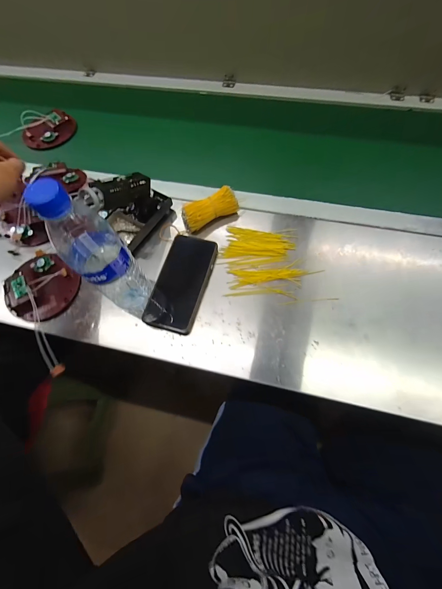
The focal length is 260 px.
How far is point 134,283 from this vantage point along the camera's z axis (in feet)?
1.413

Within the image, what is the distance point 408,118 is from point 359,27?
1.149 feet

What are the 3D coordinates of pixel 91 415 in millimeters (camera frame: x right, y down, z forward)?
(-455, 425, 914)

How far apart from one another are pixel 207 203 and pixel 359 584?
1.866 feet

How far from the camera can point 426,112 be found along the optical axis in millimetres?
587

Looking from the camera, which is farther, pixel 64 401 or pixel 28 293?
pixel 64 401

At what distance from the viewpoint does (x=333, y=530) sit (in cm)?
33.1

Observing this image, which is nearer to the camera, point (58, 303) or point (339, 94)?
point (58, 303)

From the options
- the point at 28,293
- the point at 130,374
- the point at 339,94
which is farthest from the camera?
the point at 130,374

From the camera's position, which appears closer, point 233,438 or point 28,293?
point 28,293

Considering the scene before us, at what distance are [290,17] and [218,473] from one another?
124.0 cm

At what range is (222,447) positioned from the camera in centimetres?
48.7

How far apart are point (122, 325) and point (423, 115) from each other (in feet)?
2.592

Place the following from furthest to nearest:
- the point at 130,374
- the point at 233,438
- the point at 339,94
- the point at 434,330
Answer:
the point at 130,374
the point at 339,94
the point at 233,438
the point at 434,330

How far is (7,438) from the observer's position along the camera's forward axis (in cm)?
22.1

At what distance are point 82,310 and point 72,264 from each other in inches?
5.31

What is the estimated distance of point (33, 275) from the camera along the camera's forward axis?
43.9cm

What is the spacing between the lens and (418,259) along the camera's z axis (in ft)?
1.398

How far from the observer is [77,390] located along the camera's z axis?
0.890 m

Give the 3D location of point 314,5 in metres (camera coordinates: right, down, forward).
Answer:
(0.273, -0.841, 0.757)

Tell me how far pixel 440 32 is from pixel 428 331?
72.3 cm

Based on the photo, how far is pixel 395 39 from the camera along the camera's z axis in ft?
2.227

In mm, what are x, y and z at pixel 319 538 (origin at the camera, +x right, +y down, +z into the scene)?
(123, 305, 325)
